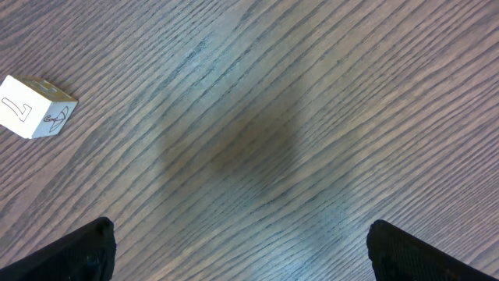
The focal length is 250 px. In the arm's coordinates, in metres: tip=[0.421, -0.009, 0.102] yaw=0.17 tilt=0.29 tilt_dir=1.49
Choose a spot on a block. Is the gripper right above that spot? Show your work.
Block: pixel (37, 106)
Going straight down, the gripper lands at: (237, 163)
Offset right in the picture ≈ -0.128 m
Offset up in the picture ≈ 0.045 m
Picture right, in the arm's axes = (cos(yaw), sin(yaw)) = (cos(0.17), sin(0.17)) = (0.986, 0.169)
Picture up, in the arm's axes = (-sin(yaw), cos(yaw)) = (-0.169, 0.986)
Move = offset right × picture right + offset up × picture up = -0.128 × (0.986, 0.169) + 0.045 × (-0.169, 0.986) = (-0.134, 0.023) m
Goal = tip + move = (0.421, -0.009) + (-0.134, 0.023) = (0.287, 0.014) m
Length of the move = √((-0.134)² + 0.023²) = 0.136 m
Lined up (within 0.02 m)? 0.136 ≥ 0.02, so no
